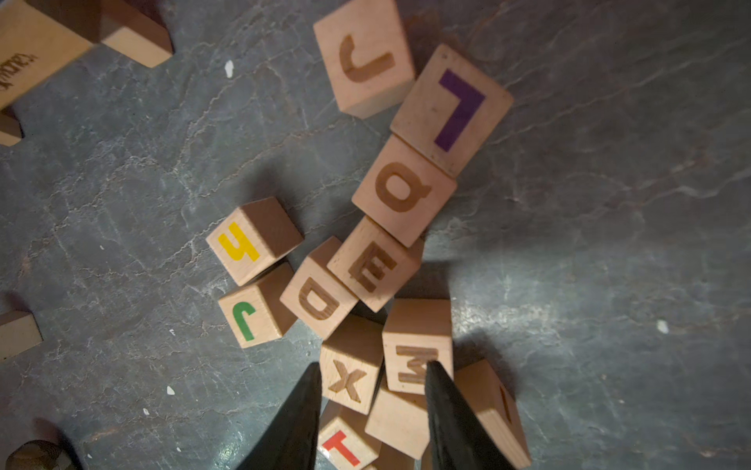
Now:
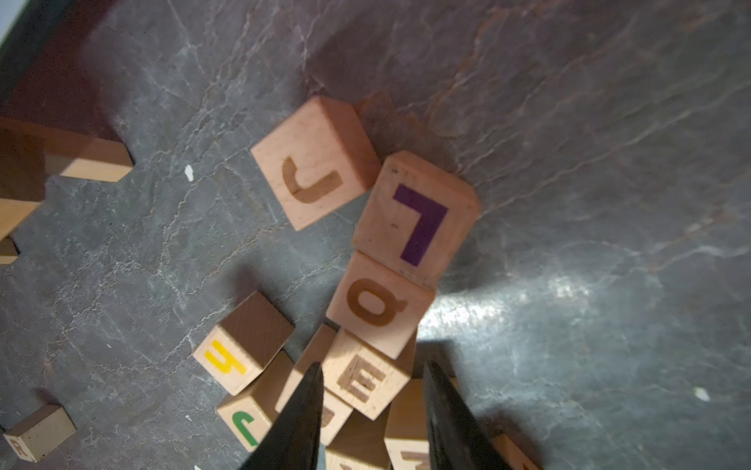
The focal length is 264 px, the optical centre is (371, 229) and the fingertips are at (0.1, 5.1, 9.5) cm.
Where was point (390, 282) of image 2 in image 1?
[419, 167]
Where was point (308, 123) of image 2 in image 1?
[373, 3]
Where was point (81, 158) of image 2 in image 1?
[128, 28]
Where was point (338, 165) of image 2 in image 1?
[394, 47]
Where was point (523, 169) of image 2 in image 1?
[545, 99]
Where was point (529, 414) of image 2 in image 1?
[511, 340]
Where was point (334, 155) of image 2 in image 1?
[392, 37]
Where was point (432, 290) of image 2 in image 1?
[456, 177]
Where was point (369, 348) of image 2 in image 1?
[386, 235]
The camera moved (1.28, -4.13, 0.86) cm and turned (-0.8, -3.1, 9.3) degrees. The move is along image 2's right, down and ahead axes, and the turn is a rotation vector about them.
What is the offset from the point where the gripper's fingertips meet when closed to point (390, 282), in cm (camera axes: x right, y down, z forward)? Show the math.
Match in image 1: (419, 167)
Lens distortion: small
Without the rotation = (419, 167) rotated by (0.8, 3.1, -9.3) degrees = (423, 154)
Shift in y = 154 - 282 = -128 px
Pixels from centre = 154 - 229 = -75 px
Depth = (focal length · move down - pixels from centre · move ahead) / shift = (264 · (-4.13) - (-75) · 0.86) / (-128) = (-1090.32 - (-64.5)) / (-128) = -1025.82 / (-128) = 8.0 cm
Right of the camera = (x - centre x) · depth / focal length = (390 - 371) · 8.0 / 264 = 0.6 cm
Down from the camera = (y - centre y) · depth / focal length = (282 - 229) · 8.0 / 264 = 1.6 cm
From the fingertips = (right, down, depth) - fingertips = (0.6, 1.6, 8.0) - (0.1, 5.1, 9.5) = (0.5, -3.5, -1.5) cm
If I closed now, would that point be between the fingertips? no
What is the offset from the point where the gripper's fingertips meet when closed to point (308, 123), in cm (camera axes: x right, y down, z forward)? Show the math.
Match in image 1: (373, 3)
Lens distortion: small, but non-square pixels can throw off triangulation
Depth by eye ≈ 7.8 cm
Right of the camera ≈ -1.8 cm
Down from the camera ≈ -2.9 cm
From the fingertips = (right, down, depth) - fingertips = (-1.8, -2.9, 7.8) - (0.1, 5.1, 9.5) = (-1.9, -8.0, -1.7) cm
If I closed now, would that point be between the fingertips? no
